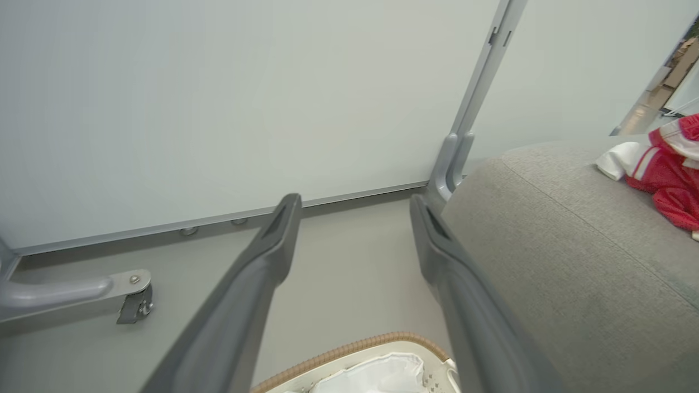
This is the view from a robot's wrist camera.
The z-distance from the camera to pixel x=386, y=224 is 755 millimetres.
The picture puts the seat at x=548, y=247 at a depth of 368 millimetres.
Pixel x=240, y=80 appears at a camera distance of 434 millimetres.
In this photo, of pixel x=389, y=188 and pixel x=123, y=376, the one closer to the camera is pixel x=123, y=376.
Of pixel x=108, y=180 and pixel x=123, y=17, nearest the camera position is pixel x=123, y=17.
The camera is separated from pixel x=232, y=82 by 431 millimetres.
